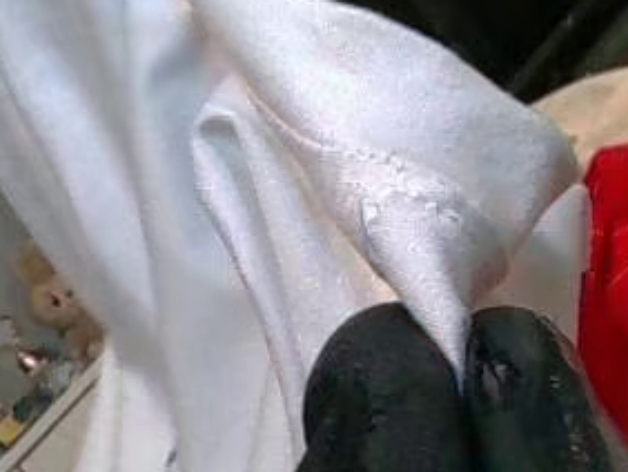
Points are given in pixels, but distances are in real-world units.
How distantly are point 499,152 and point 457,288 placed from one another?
2.8cm

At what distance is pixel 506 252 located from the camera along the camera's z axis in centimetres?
10.3

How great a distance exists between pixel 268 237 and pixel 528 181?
3.8 centimetres

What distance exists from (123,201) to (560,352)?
0.139 metres

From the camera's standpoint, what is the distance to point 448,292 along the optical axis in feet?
0.287

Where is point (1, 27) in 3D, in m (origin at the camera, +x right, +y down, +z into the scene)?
(-0.072, -0.048, 0.216)

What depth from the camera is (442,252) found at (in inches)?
3.65

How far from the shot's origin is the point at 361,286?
0.103 metres

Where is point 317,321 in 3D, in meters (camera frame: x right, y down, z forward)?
(0.001, 0.011, 0.110)

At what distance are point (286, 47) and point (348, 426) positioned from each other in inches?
2.89

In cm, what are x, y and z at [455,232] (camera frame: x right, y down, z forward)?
(1.5, 0.0, 9.7)

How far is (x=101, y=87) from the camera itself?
196mm

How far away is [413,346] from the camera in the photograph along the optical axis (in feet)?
0.262

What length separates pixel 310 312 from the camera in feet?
0.367

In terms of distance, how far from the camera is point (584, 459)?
6.4cm

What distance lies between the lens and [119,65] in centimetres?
18.6
